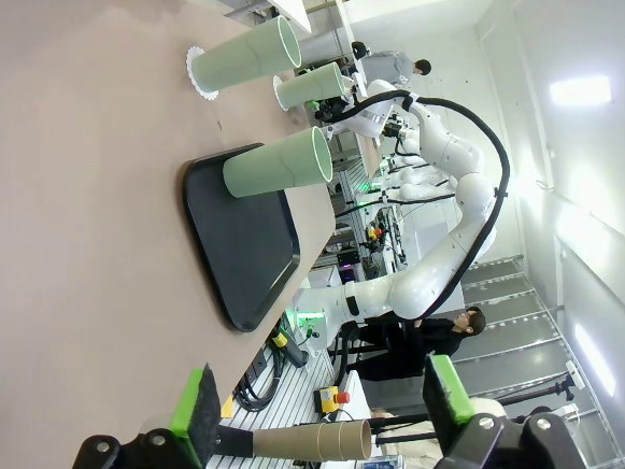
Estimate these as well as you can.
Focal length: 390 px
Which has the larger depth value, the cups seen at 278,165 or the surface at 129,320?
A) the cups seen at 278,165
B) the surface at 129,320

A

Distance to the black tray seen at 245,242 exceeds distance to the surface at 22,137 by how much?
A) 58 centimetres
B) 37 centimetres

B

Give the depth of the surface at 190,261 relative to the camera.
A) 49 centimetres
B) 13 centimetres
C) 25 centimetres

A

